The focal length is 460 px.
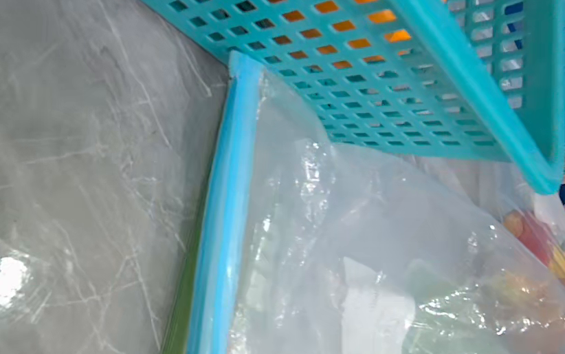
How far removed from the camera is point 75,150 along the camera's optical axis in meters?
0.16

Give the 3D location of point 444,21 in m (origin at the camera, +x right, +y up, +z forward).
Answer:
(0.042, 0.039, 0.146)

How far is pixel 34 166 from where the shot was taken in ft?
0.48

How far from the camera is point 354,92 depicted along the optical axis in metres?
0.21

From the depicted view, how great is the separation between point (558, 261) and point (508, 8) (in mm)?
284

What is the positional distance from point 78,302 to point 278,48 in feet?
0.40

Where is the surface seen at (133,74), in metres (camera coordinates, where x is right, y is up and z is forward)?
(-0.062, 0.038, 0.186)

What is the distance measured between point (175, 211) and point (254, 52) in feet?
0.23

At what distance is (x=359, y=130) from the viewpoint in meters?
0.25

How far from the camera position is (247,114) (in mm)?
212

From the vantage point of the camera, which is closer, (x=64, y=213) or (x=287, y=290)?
(x=64, y=213)

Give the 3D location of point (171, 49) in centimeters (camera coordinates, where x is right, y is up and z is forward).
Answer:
(-5.0, 5.1, 20.5)

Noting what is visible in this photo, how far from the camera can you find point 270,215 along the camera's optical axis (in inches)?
9.50

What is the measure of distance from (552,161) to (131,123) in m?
0.20

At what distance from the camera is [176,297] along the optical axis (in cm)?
18.7

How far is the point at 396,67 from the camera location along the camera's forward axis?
0.610ft

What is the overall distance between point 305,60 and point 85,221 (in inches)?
4.17

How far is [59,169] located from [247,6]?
87mm

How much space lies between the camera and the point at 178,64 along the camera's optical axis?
207 mm
